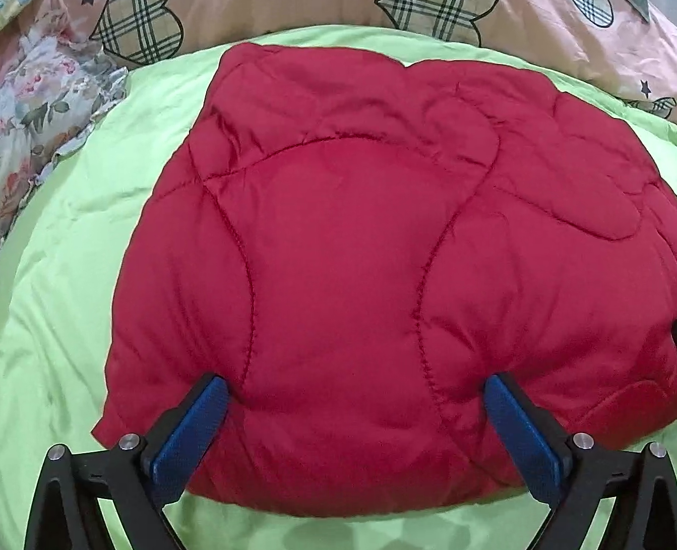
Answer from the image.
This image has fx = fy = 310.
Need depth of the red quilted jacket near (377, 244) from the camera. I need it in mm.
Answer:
120 millimeters.
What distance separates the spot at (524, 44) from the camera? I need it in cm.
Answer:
37.0 centimeters.
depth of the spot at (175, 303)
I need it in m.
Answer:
0.115 meters.
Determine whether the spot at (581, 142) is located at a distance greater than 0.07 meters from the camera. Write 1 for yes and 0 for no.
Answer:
1
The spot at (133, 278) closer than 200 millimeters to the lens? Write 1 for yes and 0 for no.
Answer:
1
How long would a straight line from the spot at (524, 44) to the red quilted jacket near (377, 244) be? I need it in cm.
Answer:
56.9 centimeters.
